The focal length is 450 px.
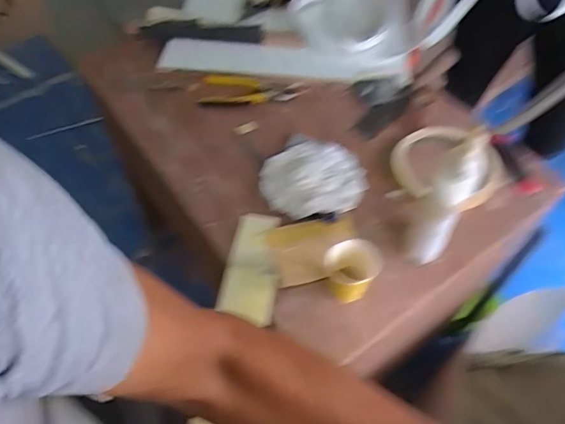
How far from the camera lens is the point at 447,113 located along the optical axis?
0.941m

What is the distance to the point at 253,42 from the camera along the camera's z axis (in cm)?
108.8

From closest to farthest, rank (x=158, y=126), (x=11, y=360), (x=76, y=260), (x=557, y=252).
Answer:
(x=11, y=360) < (x=76, y=260) < (x=158, y=126) < (x=557, y=252)

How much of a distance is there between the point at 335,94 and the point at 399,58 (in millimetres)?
165

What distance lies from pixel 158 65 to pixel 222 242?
0.513m

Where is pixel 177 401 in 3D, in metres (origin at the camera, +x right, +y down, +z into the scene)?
(-0.076, 0.136, 0.317)

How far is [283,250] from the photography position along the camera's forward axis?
773 millimetres

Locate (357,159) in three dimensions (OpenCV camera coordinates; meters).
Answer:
(0.144, -0.101, 0.878)

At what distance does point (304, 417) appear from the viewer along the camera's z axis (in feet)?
1.090

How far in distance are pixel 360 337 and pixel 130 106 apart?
2.569 feet

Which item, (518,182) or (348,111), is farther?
(348,111)

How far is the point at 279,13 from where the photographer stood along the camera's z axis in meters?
1.133

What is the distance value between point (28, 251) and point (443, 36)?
998mm

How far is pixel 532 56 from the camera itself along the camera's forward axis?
3.863 ft

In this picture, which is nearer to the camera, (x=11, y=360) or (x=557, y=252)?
(x=11, y=360)

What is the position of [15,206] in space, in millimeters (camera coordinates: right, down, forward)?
(-111, -2, 181)

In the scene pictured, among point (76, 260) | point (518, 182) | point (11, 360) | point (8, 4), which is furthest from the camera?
point (8, 4)

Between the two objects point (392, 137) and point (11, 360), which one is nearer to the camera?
point (11, 360)

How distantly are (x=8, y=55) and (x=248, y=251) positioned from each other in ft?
7.280

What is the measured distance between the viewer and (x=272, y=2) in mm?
1126

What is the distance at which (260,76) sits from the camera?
101.6cm

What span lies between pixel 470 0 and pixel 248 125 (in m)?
0.532

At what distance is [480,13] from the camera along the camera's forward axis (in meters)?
0.995
